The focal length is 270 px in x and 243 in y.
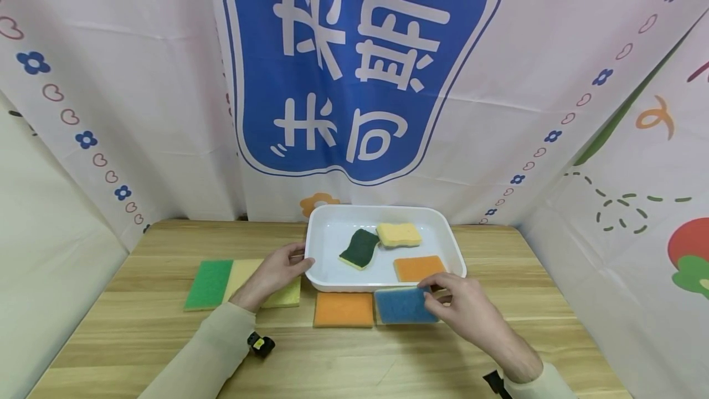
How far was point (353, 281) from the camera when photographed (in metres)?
0.589

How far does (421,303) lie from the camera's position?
472 millimetres

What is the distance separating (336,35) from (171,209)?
23.88 inches

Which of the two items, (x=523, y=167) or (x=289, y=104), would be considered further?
(x=523, y=167)

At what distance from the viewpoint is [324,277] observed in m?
0.604

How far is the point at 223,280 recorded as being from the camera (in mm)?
558

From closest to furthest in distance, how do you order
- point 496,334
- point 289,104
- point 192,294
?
point 496,334 < point 289,104 < point 192,294

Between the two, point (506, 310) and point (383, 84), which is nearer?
point (383, 84)

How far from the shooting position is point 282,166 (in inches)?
22.26

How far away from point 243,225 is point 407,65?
566 mm

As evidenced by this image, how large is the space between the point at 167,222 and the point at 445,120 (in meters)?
0.725

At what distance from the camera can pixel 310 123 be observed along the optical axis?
504mm

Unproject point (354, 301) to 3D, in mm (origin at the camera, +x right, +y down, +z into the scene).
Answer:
(-18, 234, 553)

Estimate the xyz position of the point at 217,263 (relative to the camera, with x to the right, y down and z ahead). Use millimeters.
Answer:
(-319, 155, 586)

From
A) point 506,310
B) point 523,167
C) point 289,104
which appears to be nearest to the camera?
point 289,104

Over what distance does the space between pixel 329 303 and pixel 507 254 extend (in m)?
0.500

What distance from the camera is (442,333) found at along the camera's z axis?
1.764 ft

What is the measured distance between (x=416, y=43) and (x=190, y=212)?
655mm

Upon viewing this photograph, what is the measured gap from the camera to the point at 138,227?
2.059 feet

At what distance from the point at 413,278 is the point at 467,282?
0.211 meters

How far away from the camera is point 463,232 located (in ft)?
2.567

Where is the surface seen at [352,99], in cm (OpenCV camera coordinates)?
(-1.9, -19.4, 46.4)

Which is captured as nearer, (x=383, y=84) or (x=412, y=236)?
(x=383, y=84)
